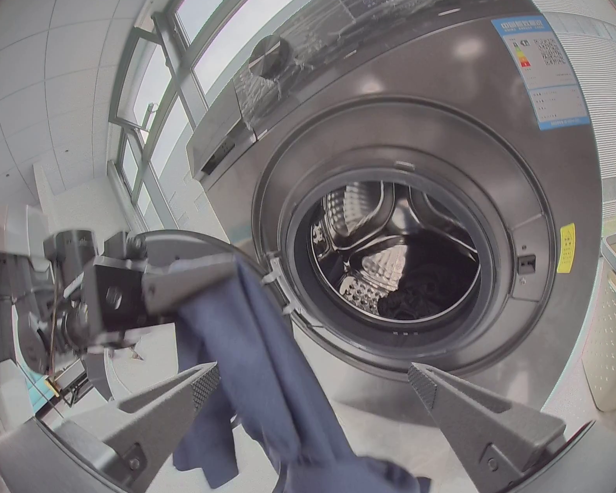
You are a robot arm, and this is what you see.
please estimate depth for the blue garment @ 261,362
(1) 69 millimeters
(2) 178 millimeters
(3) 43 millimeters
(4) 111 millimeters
4
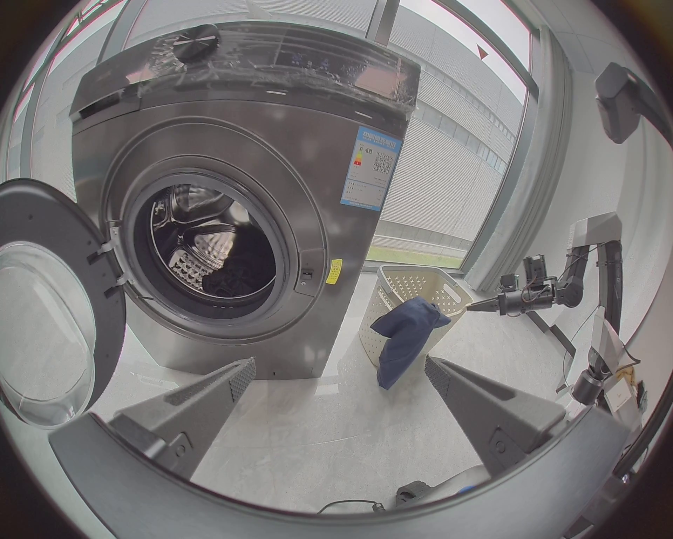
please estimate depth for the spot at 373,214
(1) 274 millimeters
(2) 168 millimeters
1
